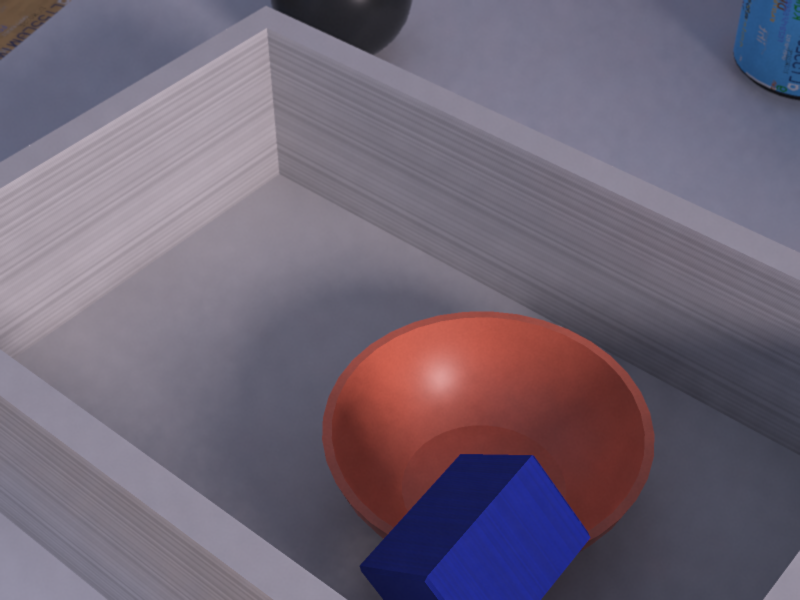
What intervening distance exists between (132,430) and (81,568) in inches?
2.41

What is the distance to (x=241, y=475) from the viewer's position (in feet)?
1.482

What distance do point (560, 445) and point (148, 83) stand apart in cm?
20.0

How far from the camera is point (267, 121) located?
548 millimetres

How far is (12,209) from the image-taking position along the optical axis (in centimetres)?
45.8

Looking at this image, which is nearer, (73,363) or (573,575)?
(573,575)

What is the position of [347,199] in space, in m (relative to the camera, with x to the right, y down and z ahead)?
(-0.022, -0.041, 0.548)

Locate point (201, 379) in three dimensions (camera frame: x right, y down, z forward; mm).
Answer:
(-72, 29, 484)

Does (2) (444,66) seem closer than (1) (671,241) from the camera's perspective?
No

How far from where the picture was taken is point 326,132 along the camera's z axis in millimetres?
533

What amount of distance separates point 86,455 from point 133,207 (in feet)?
0.533

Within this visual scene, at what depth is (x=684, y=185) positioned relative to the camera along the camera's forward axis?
56.9 centimetres

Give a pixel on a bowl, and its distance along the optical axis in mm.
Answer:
(486, 408), 463 mm

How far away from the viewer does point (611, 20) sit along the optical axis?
2.177 ft

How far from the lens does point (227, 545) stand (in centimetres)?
34.3

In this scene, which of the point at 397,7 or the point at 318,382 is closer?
the point at 318,382

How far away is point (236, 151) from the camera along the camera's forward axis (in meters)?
0.541

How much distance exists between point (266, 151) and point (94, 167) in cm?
9.4
